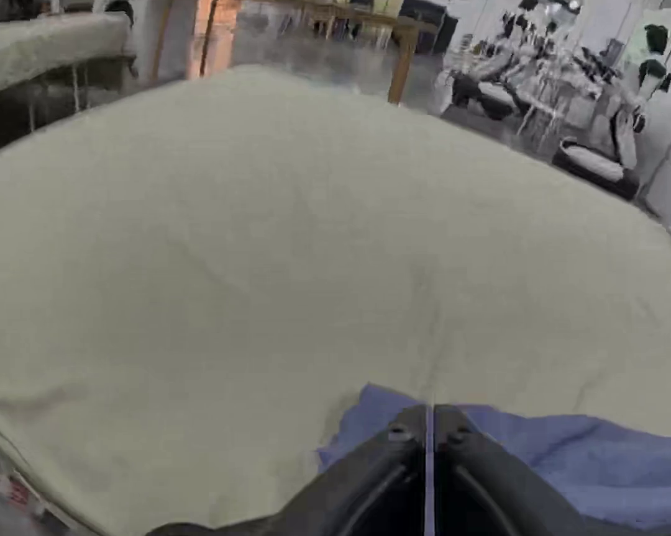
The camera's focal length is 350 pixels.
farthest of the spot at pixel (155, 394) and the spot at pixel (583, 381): the spot at pixel (583, 381)
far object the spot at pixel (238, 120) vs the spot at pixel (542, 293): the spot at pixel (238, 120)
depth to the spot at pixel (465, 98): 323.8 cm
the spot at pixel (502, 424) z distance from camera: 23.3 cm
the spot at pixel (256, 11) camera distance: 547.7 cm
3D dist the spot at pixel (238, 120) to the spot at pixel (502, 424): 64.0 cm
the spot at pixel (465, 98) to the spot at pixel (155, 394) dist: 382.2 cm
